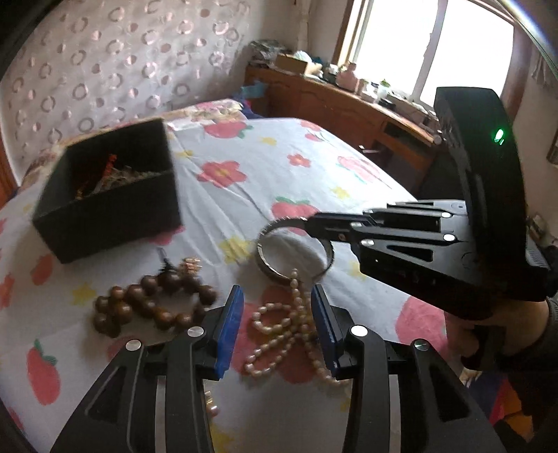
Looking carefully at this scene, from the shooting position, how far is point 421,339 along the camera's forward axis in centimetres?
6.3

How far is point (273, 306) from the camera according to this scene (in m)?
0.139

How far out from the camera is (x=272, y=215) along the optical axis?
19.9cm

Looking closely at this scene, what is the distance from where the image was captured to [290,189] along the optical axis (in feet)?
0.757

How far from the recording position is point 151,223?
0.148m

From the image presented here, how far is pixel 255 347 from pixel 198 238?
96mm

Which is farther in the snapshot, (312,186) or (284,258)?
(312,186)

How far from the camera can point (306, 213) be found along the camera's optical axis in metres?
0.209

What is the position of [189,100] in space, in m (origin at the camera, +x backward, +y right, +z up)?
(-1.566, -0.824, 1.269)

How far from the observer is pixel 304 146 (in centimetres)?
31.2

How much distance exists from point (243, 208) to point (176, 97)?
1.992 meters

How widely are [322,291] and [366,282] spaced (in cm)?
8.2

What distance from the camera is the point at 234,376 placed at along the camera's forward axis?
0.106 m

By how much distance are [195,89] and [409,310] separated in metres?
2.148

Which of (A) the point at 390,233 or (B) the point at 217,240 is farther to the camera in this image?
(B) the point at 217,240

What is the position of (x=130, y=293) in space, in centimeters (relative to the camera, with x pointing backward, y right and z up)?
(-10.2, -8.8, -3.4)

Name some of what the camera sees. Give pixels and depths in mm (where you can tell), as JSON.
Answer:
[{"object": "silver bangle", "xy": [276, 268]}, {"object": "brown wooden bead bracelet", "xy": [153, 307]}, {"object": "pearl strand", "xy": [283, 328]}, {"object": "black open box", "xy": [105, 213], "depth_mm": 115}]

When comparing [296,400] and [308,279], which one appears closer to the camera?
[296,400]
